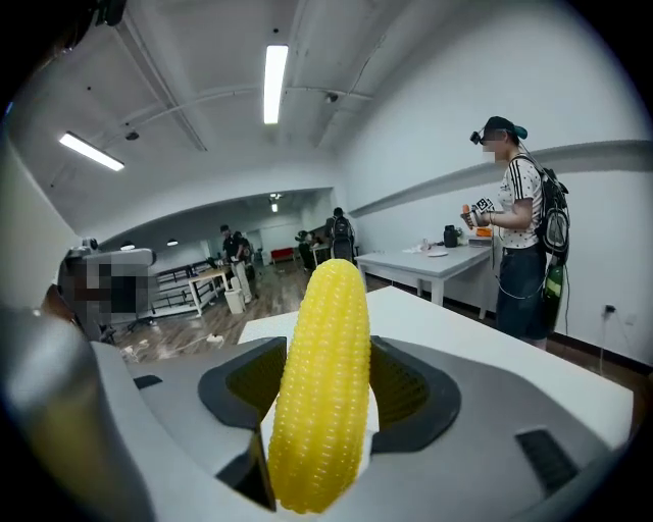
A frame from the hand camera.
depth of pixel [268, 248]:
5.68 meters.
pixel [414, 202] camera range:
1.79 meters.
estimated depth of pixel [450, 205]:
1.34 meters.
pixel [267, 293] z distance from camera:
3.36 meters.
